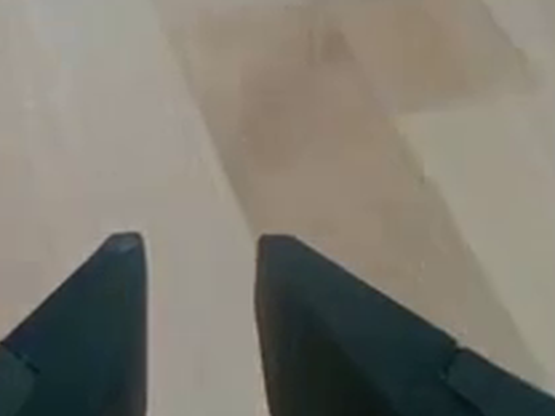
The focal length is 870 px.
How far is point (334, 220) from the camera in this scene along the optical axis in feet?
0.702

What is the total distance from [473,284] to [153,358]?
0.075 metres

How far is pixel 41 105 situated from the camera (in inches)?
8.69

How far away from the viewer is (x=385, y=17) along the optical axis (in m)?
0.261

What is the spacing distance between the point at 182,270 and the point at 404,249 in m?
0.052

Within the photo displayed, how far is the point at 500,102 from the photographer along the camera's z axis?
0.247 metres

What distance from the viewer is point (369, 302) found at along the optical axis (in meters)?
0.090

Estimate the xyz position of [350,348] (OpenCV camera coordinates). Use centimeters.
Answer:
(0.6, 1.2, 8.0)

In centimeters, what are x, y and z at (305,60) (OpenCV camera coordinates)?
(0.7, -4.1, 24.5)

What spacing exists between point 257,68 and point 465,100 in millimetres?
56

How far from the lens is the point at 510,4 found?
0.896 feet

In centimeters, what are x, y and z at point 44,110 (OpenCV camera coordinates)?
(-6.1, -2.5, 22.0)

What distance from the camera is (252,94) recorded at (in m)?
0.234

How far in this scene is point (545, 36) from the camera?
266 mm

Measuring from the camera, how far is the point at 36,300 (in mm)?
187

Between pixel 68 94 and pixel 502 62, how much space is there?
0.122 m
